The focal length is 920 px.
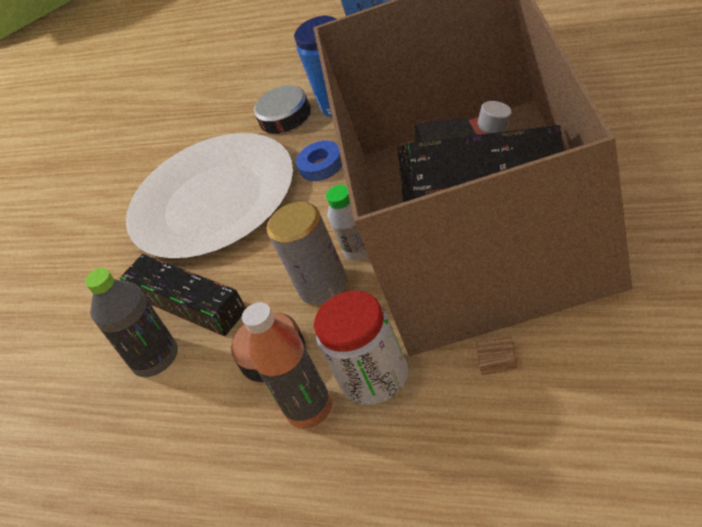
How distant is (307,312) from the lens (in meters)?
1.14

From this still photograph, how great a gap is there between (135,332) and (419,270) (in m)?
0.36

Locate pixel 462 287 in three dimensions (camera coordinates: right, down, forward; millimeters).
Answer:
(119, 25, 980)

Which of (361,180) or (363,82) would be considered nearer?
(361,180)

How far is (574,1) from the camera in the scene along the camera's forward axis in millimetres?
1428

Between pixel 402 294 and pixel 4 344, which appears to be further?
pixel 4 344

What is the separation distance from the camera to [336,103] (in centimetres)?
108.4

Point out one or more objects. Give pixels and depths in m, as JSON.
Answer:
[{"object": "can", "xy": [307, 253], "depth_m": 1.075}, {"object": "jar", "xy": [361, 347], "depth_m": 0.945}, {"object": "bottle", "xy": [131, 324], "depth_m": 1.081}]

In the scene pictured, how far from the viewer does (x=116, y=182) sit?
4.776 feet

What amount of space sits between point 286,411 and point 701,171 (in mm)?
573

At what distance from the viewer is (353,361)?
0.95 m

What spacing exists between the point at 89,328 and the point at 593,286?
2.179ft

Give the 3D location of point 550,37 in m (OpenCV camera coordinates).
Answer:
(0.220, -0.249, 1.016)

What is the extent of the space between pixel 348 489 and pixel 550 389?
0.771 feet

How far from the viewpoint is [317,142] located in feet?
4.40

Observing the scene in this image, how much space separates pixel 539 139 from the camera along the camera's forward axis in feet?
3.34

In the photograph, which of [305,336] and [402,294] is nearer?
[402,294]

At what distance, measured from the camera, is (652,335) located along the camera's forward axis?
0.97 m
